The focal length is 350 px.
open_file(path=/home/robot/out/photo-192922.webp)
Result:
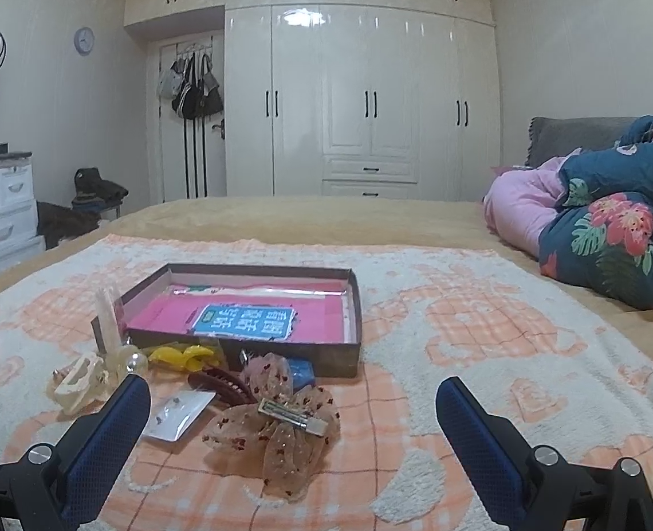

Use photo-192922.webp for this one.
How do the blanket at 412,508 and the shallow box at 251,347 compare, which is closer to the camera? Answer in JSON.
{"answer": "blanket"}
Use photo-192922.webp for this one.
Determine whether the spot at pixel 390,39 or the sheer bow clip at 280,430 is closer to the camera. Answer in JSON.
{"answer": "sheer bow clip at 280,430"}
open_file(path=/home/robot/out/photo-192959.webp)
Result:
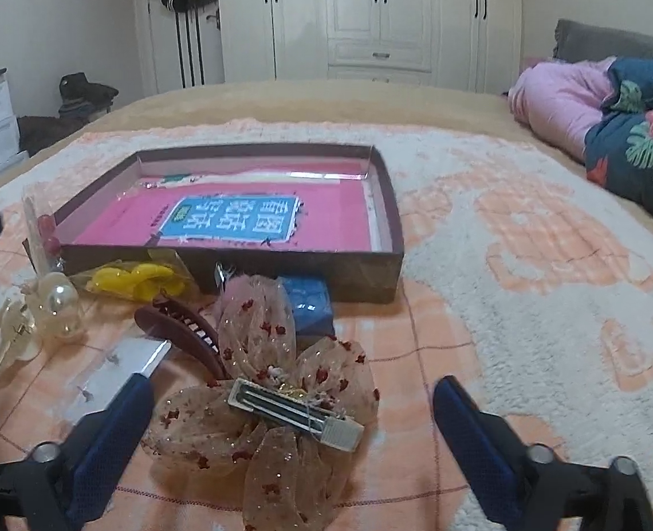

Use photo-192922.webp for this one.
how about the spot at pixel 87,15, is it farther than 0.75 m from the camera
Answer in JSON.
{"answer": true}
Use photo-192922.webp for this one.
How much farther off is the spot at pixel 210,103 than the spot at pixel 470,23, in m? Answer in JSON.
{"answer_m": 0.60}
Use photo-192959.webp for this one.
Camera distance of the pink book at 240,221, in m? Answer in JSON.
{"answer_m": 0.31}
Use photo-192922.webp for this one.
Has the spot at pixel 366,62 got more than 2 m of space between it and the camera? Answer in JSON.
{"answer": true}
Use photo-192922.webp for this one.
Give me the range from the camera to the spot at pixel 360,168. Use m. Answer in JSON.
{"answer_m": 2.84}
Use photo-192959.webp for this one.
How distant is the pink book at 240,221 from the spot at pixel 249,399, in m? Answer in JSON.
{"answer_m": 0.22}
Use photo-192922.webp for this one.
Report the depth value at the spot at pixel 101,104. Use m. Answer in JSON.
{"answer_m": 2.27}
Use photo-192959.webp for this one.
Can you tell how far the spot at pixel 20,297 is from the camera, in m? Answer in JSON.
{"answer_m": 0.21}
